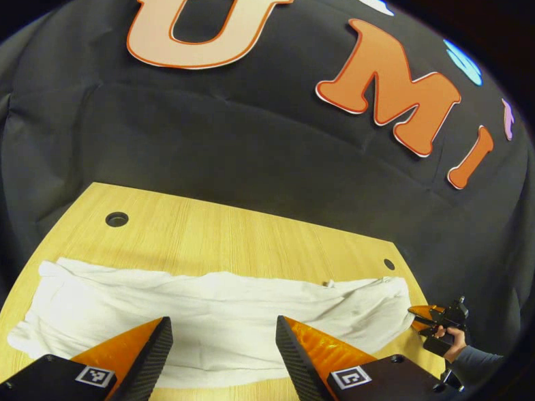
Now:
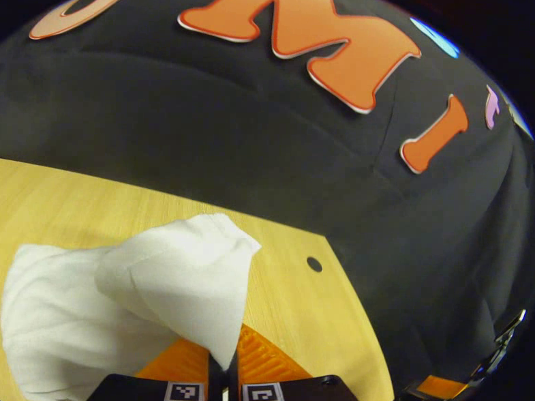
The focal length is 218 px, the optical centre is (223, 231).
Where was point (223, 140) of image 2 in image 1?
[336, 181]
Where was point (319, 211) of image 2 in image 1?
[392, 223]
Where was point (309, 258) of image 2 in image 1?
[385, 260]
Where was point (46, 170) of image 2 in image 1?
[184, 200]
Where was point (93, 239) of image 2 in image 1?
[258, 257]
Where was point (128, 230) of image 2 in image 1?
[275, 249]
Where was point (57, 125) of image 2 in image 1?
[200, 165]
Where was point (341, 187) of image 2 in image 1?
[407, 206]
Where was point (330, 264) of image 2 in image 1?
[399, 263]
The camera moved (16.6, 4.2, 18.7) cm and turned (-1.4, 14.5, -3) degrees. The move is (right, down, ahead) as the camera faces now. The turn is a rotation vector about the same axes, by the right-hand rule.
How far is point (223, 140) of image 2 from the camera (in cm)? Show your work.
In image 1: (336, 181)
Lens distortion: too large to triangulate
Estimated depth ≈ 37.2 cm
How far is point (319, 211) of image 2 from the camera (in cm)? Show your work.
In image 1: (392, 223)
Lens distortion: too large to triangulate
Estimated depth ≈ 55.2 cm
